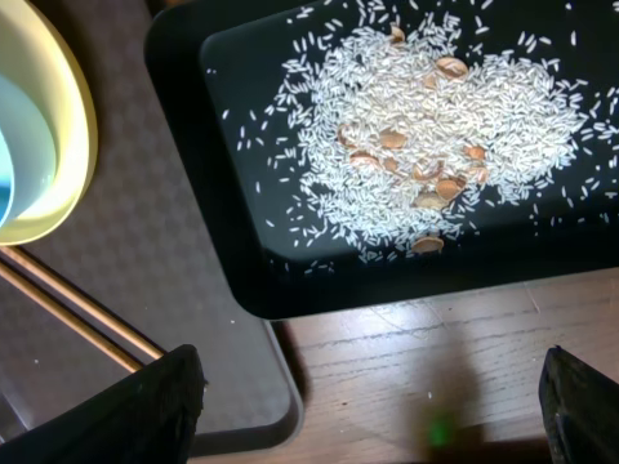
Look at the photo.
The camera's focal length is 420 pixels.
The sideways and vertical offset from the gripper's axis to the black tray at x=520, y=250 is 97 millimetres to the right and 51 millimetres down.
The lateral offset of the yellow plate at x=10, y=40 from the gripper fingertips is 228 millimetres to the left.
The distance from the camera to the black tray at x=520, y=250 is 265 millimetres.
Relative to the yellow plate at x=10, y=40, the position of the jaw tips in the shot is lower.
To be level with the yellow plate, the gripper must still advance 217 millimetres.
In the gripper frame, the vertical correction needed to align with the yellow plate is 71 millimetres up.
